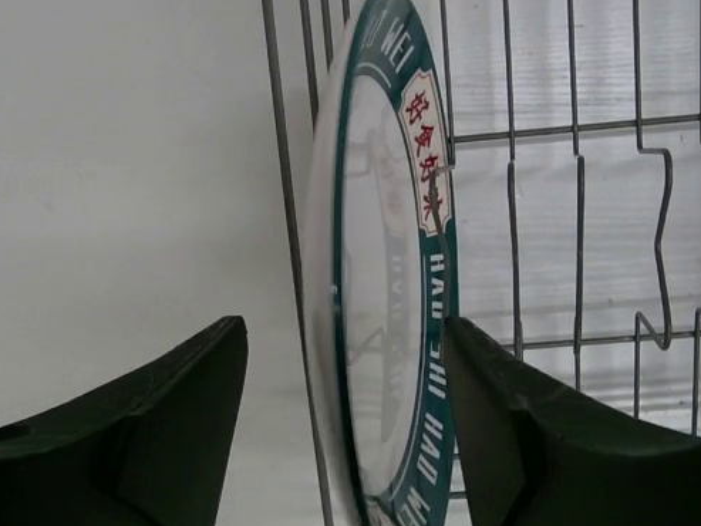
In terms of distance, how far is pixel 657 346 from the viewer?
0.989ft

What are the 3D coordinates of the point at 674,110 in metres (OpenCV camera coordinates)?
(0.167, -0.079, 0.282)

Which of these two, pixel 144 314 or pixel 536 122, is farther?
pixel 144 314

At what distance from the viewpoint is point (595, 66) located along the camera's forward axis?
0.28 m

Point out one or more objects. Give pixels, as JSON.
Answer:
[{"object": "dark wire dish rack", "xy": [579, 134]}]

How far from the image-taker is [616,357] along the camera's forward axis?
0.30 meters

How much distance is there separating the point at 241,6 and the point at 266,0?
14 millimetres

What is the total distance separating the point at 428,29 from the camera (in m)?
0.28

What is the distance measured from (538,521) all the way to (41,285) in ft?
1.08

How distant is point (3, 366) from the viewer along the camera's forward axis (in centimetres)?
33.8

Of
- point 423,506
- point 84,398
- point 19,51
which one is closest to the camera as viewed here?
point 84,398

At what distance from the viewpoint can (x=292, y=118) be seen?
0.981ft

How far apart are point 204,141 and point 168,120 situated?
23 millimetres

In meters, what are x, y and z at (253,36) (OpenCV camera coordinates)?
(-0.051, -0.119, 0.294)

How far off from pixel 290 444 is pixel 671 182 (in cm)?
25.7

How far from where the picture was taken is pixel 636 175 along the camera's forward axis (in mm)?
289

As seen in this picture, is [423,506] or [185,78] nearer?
[423,506]

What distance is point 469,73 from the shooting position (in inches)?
11.29
